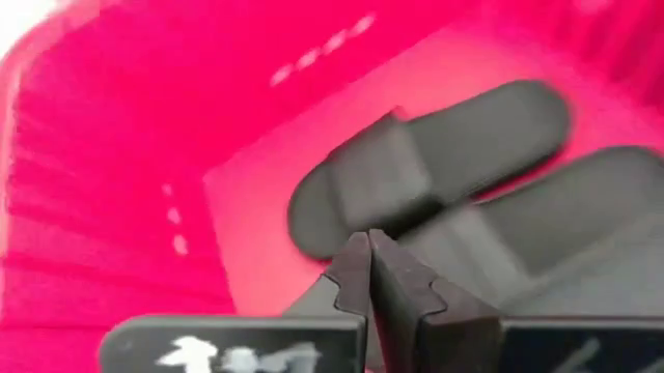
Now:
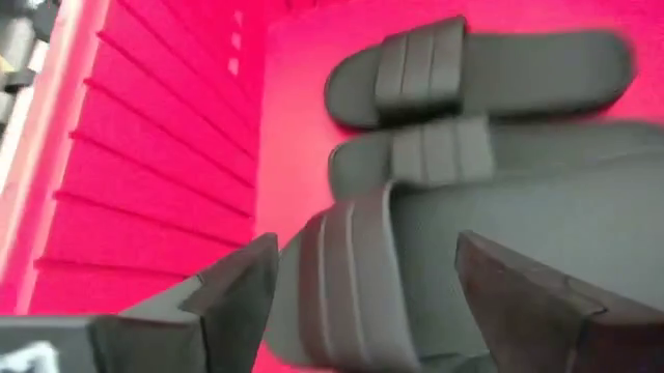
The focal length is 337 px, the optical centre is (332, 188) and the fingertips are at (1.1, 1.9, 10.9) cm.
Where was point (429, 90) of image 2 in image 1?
[400, 197]
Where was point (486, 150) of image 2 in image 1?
[495, 241]
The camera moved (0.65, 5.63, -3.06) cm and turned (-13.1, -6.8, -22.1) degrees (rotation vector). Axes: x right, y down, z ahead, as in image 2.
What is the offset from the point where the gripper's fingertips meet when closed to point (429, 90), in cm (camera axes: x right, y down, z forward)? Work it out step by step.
Match in image 1: (400, 197)
Lens distortion: small
With the camera's turn undone = (400, 197) rotated by (13.1, 6.8, 22.1) degrees = (449, 154)
Disparity in y = 154 - 90 = 64 px
Pixels from centre = 154 - 188 = -34 px
Depth = (focal length × move down - pixels from centre × move ahead) / disparity = (337 × 5.63 - (-34) × (-3.06)) / 64 = (1897.31 - 104.04) / 64 = 1793.27 / 64 = 28.0 cm
Right of the camera = (x - centre x) × depth / focal length = (429 - 332) × 28.0 / 337 = 8.1 cm
Down from the camera = (y - centre y) × depth / focal length = (90 - 188) × 28.0 / 337 = -8.1 cm
From the fingertips = (right, down, depth) - fingertips = (8.1, -8.1, 28.0) - (1.1, 1.9, 10.9) = (7.0, -10.0, 17.1) cm
Between the fingers? no
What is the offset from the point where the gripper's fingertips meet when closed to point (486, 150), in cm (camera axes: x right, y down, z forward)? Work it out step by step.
Match in image 1: (495, 241)
Lens distortion: small
With the camera's turn undone = (495, 241) rotated by (13.1, 6.8, 22.1) degrees = (522, 233)
Disparity in y = 233 - 150 = 83 px
Pixels from centre = 233 - 188 = 45 px
Depth = (focal length × move down - pixels from centre × move ahead) / disparity = (337 × 5.63 - 45 × (-3.06)) / 83 = (1897.31 - (-137.7)) / 83 = 2035.01 / 83 = 24.5 cm
Right of the camera = (x - centre x) × depth / focal length = (486 - 332) × 24.5 / 337 = 11.2 cm
Down from the camera = (y - centre y) × depth / focal length = (150 - 188) × 24.5 / 337 = -2.8 cm
From the fingertips = (right, down, depth) - fingertips = (11.2, -2.8, 24.5) - (1.1, 1.9, 10.9) = (10.1, -4.7, 13.6) cm
Between the fingers? no
